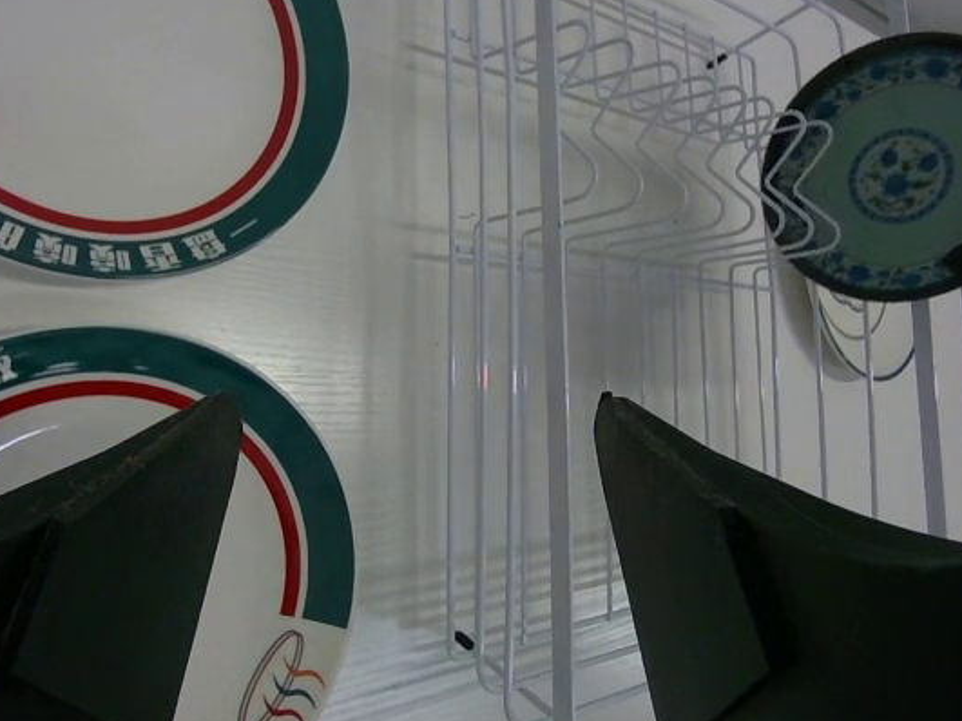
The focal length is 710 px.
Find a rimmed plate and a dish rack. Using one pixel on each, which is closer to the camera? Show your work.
Rimmed plate: pixel (915, 176), depth ≈ 38.6 cm
Dish rack: pixel (625, 60), depth ≈ 46.1 cm
Compare the depths: 38.6 < 46.1
Closer: rimmed plate
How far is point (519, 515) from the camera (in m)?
0.377
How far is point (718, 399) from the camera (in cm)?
48.4
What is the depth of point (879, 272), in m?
0.397
